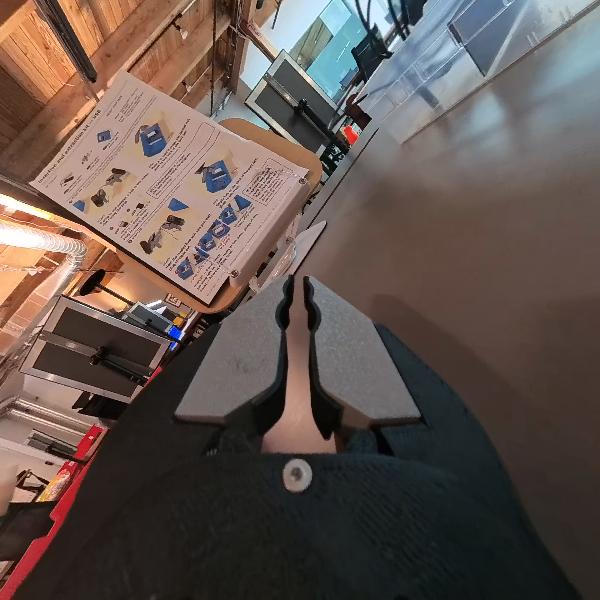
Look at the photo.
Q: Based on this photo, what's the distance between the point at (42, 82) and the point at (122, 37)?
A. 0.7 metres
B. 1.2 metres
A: B
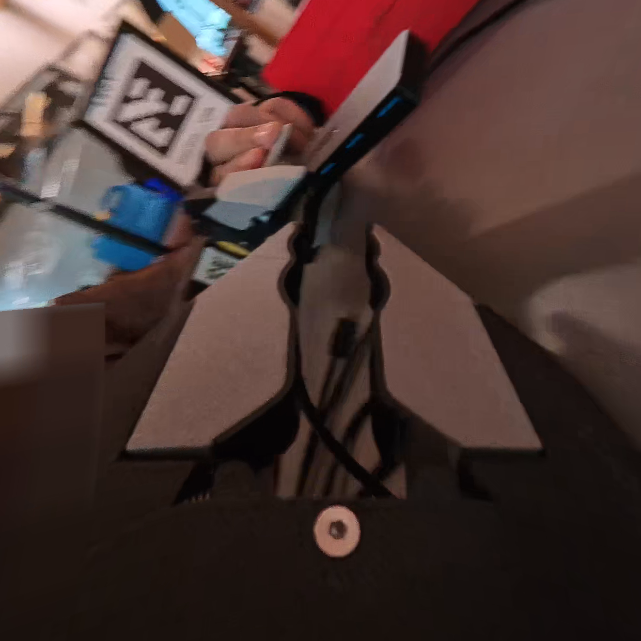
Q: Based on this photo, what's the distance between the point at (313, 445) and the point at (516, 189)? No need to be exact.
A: 0.2 metres
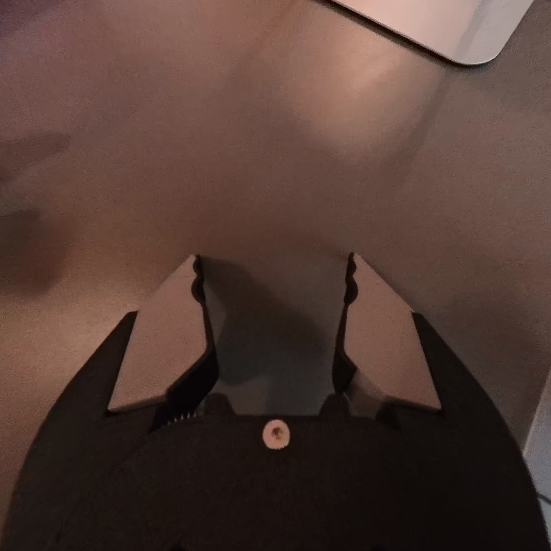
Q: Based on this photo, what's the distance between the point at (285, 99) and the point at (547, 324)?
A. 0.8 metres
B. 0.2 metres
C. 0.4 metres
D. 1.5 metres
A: B
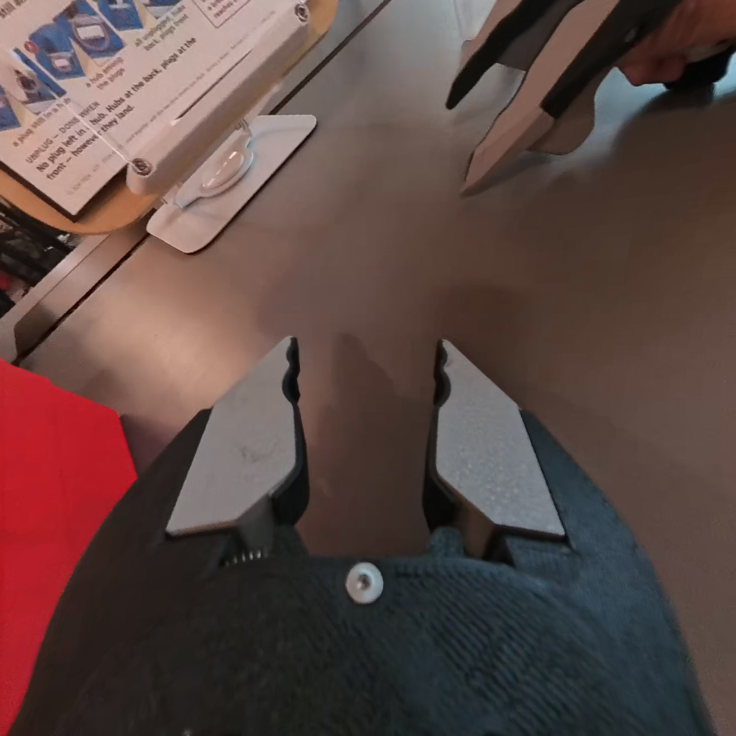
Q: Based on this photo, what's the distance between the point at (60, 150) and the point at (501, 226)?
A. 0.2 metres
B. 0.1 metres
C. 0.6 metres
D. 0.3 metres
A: D
